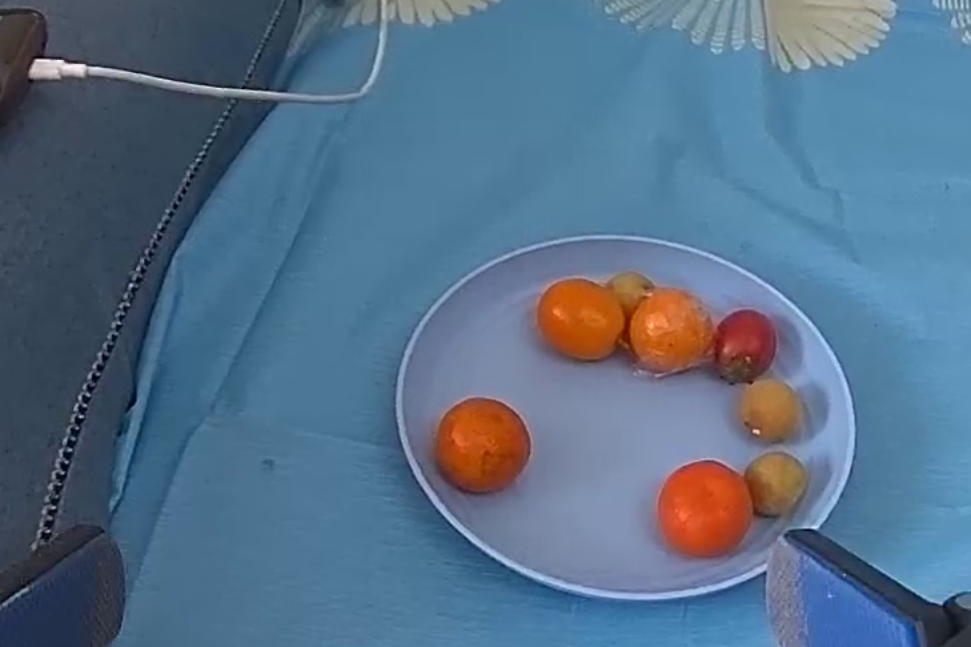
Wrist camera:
Suppose a robot must pull the small yellow fruit at (771, 408), not push it, so it ends up further off-centre in the image. Which side of the small yellow fruit at (771, 408) should the gripper hold, right or left?
a) right
b) left
a
Suppose the arm on whichever side of the frame is closer handles the small yellow fruit at (771, 408). Is that the left-side arm?
a) no
b) yes
a
